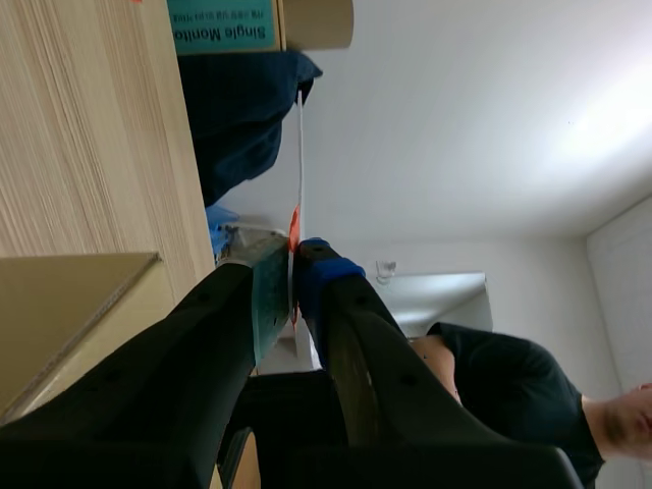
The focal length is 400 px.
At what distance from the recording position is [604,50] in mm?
1089

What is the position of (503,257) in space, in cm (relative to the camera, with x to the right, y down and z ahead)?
(107.1, 9.5, 248.5)

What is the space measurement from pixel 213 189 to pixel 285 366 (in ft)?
6.603

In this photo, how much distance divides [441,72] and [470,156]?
505 mm

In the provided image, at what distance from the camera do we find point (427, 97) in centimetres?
129.5

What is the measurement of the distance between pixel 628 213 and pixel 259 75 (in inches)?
87.08

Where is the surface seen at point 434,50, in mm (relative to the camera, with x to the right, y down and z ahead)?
(287, -540, 1113)

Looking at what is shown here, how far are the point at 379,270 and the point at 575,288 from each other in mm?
1187

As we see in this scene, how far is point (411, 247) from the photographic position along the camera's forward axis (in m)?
2.579

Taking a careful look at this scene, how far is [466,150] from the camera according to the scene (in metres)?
1.571

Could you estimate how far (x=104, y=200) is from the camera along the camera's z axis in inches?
11.63

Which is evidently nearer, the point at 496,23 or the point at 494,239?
the point at 496,23

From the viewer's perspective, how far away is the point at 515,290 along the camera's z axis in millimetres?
2433

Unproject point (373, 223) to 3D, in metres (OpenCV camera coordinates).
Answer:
(0.232, -0.105, 2.282)

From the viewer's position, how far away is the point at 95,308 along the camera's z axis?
0.131 meters

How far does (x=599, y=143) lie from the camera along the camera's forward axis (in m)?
1.486

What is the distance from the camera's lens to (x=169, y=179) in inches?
16.17

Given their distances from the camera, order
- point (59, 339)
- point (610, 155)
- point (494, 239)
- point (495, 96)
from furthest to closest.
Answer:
point (494, 239)
point (610, 155)
point (495, 96)
point (59, 339)

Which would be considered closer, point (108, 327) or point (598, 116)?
point (108, 327)

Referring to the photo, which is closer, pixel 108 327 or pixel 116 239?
pixel 108 327

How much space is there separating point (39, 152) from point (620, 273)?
8.404 ft

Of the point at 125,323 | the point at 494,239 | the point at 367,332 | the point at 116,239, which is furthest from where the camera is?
the point at 494,239

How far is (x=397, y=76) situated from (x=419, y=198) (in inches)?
33.21
